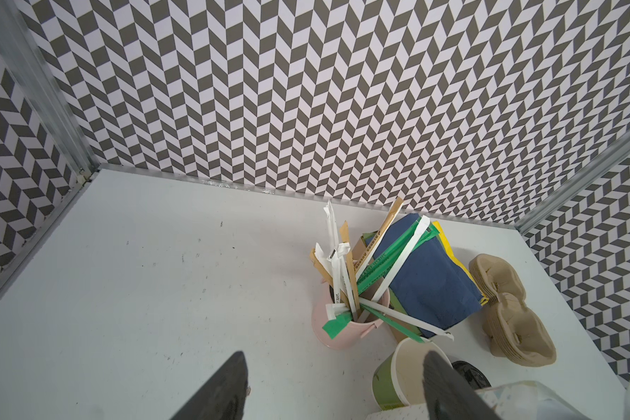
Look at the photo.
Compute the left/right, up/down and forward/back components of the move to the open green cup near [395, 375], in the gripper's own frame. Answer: Right by 9.1 cm, then down by 21.8 cm, then forward by 13.2 cm.
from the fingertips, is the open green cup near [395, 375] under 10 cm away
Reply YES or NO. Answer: NO.
